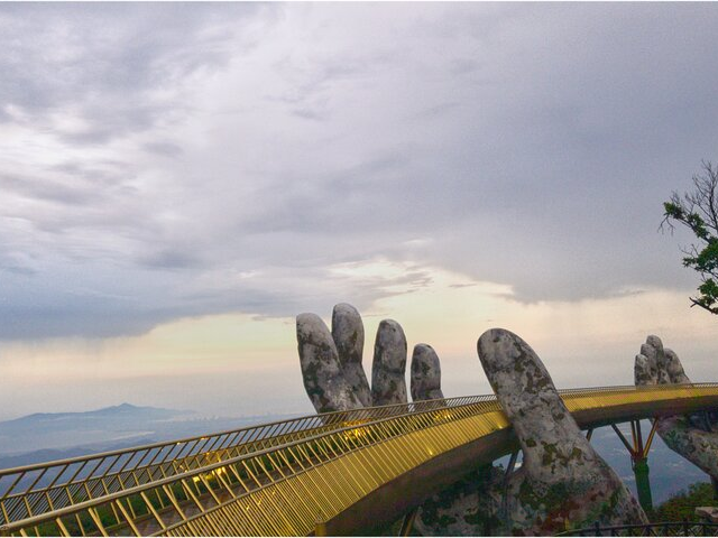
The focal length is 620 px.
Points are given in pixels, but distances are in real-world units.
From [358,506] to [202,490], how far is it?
16.6 ft

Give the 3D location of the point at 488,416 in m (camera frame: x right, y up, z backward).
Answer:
(5.44, -6.22, -26.20)

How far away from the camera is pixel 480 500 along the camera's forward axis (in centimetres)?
2650

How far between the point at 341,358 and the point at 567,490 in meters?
12.9

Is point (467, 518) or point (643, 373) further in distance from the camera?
point (643, 373)

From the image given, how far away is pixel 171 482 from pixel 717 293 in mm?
30196

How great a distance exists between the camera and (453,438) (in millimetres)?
22492

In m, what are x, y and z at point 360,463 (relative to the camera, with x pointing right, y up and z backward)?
(0.04, -5.24, -16.64)

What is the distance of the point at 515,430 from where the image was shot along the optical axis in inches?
1040

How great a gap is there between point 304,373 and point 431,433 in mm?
10629

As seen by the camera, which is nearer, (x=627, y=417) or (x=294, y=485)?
(x=294, y=485)

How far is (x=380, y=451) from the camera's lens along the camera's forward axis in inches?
711

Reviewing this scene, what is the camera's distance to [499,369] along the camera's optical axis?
27.0 m

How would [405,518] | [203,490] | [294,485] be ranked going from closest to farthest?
[294,485] < [203,490] < [405,518]

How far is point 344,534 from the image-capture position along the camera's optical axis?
46.5 ft

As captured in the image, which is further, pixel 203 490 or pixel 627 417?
pixel 627 417

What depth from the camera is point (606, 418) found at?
36.2m

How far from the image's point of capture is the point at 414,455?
1937cm

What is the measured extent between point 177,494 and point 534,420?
15.0m

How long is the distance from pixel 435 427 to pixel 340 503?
8786mm

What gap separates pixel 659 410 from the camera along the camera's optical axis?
38.7 metres

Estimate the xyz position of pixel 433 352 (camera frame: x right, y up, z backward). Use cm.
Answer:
(450, -507, -3758)

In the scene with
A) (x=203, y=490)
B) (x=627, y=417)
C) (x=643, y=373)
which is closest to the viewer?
(x=203, y=490)
